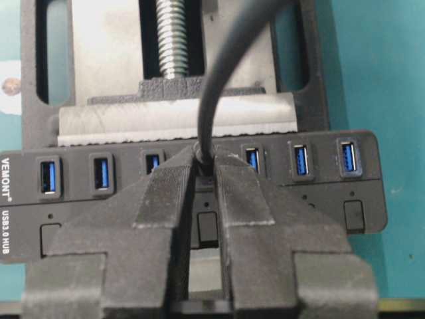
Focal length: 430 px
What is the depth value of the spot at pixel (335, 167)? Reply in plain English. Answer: The spot at pixel (335, 167) sits about 18.5 cm away.
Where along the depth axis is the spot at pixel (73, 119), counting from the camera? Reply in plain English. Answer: Roughly 18.0 cm.
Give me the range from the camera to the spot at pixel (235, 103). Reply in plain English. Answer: It's roughly 18.7 cm from the lens.
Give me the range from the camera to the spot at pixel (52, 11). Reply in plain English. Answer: 24.7 cm, roughly.
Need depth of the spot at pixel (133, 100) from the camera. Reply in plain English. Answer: Looks like 18.8 cm.
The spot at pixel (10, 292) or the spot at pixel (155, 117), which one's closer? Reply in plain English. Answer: That's the spot at pixel (155, 117).
